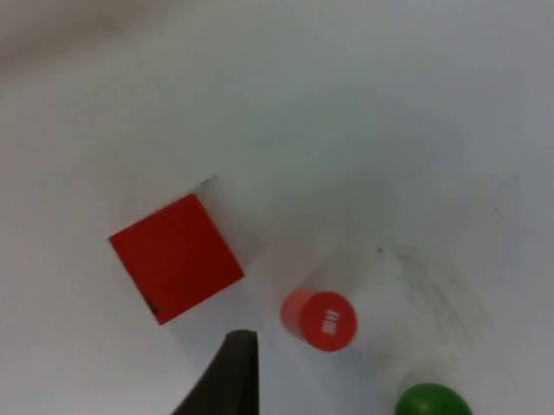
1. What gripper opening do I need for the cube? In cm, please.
4.8 centimetres
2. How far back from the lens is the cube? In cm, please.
25.7 centimetres
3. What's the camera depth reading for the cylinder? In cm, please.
25.5 centimetres
